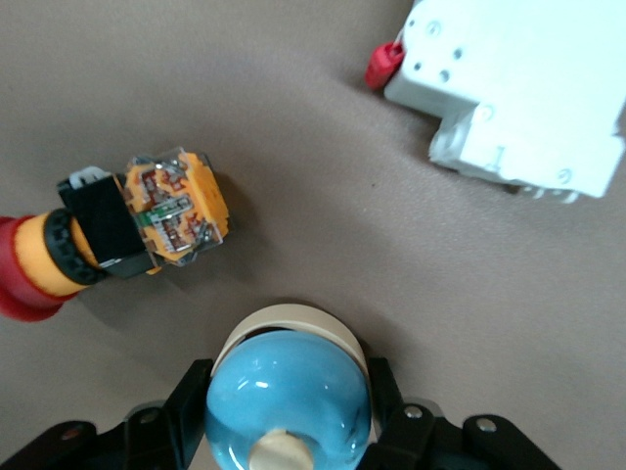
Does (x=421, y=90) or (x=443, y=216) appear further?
(x=443, y=216)

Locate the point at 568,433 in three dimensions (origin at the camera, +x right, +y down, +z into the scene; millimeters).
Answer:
(107, 83, 158)

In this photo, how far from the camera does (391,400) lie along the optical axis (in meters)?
0.121

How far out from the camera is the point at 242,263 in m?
0.149

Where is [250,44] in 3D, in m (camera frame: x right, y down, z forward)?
(-0.023, -0.068, 0.133)

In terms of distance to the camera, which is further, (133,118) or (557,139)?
(133,118)

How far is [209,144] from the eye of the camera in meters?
0.140

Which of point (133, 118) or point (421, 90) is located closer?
point (421, 90)

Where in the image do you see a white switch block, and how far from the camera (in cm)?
(509, 93), 10.2 cm

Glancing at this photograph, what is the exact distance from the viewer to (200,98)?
13.7 cm

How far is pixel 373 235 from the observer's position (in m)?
0.145

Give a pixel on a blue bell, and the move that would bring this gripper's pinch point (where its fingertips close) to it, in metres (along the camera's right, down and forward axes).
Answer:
(287,387), offset (0.002, -0.013, -0.048)

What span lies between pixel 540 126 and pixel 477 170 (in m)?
0.020

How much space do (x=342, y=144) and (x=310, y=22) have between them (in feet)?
0.143

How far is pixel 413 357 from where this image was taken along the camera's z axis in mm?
154

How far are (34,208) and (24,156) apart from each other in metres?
0.020

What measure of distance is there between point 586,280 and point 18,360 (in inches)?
9.25

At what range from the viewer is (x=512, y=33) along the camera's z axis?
99 mm

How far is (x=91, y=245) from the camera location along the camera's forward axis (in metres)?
0.117
